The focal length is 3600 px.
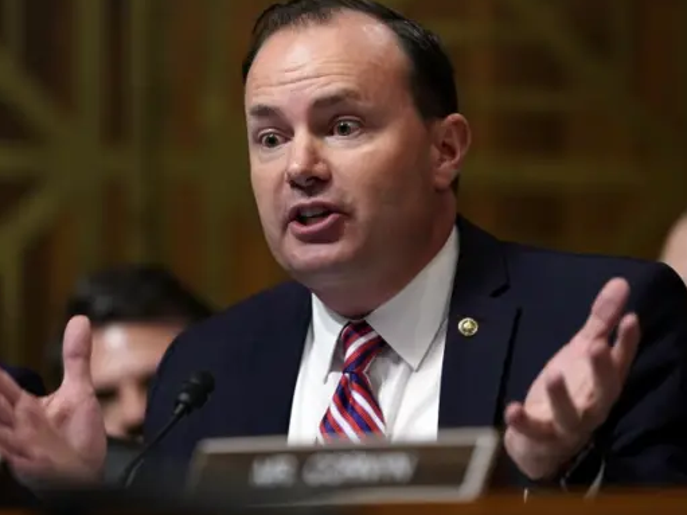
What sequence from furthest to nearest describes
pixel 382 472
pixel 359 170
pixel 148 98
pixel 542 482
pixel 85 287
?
1. pixel 148 98
2. pixel 85 287
3. pixel 359 170
4. pixel 542 482
5. pixel 382 472

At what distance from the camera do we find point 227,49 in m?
11.4

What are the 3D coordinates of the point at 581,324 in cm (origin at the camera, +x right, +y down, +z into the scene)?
(35, 10, 522)

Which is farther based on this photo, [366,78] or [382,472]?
[366,78]

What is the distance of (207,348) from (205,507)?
3.15m

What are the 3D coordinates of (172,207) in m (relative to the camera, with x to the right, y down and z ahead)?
(-0.54, -0.16, 11.36)

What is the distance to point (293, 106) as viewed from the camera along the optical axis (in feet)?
17.1

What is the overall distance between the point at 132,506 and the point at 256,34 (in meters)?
3.08

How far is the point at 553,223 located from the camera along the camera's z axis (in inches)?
451

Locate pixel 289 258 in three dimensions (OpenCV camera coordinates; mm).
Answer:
(-78, 2, 5203)

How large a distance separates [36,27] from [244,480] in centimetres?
819

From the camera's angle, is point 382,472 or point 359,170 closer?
point 382,472

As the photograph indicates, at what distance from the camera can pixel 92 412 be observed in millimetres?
4818

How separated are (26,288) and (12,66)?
2.31 feet

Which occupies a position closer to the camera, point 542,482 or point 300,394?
point 542,482

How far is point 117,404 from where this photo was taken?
7830mm

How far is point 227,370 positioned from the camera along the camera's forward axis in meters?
5.67

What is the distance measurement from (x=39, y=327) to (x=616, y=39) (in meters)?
2.04

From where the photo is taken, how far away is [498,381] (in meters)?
5.14

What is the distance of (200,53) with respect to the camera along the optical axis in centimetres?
1139

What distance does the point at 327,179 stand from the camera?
5175 mm

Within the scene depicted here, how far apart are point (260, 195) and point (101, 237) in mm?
6020

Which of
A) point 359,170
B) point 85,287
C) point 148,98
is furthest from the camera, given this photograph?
point 148,98
